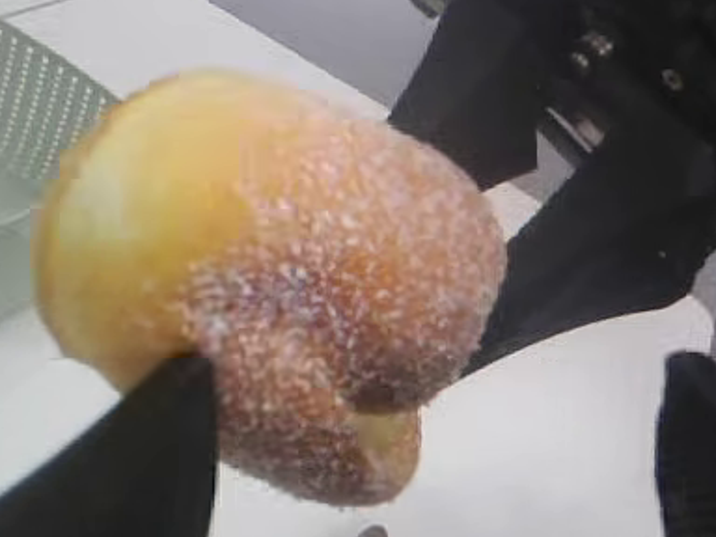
Subtracting the depth of the bread at x=269, y=265 from that of pixel x=459, y=4 gives 0.097 m.
From the viewpoint of this photo, pixel x=679, y=286 is 0.215 m away.
From the viewpoint of this photo, pixel x=215, y=84 is 0.132 m away.
Measured from the camera, the closer of pixel x=702, y=174 and pixel x=230, y=82 is pixel x=230, y=82.
The depth at pixel x=288, y=55 is 0.847 m.
